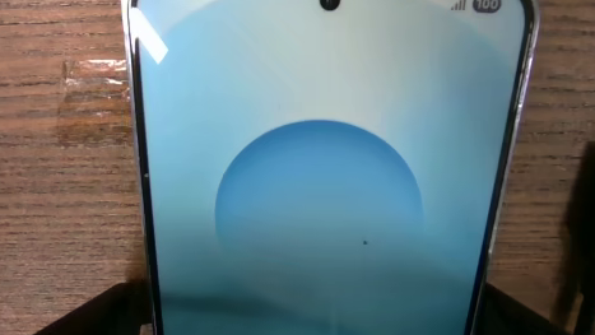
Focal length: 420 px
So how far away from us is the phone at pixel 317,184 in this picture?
7.8 centimetres

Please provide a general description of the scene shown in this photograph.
A smartphone with a lit screen showing a blue, circular gradient design occupies most of the view, above a brown, wood-grained surface. Dark gripper fingers are partly visible at the lower left and lower right. A piece of what looks like clear, shiny tape lies on the surface at the upper left.

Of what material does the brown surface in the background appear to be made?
Wood or a wood-look material

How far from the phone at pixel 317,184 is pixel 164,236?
3.2 centimetres

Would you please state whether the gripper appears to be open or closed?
Open, with its fingers apart

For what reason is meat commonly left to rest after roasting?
Resting allows the meat to retain more of its juices when it is carved.

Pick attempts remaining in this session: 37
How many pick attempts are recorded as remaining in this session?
37 pick attempts

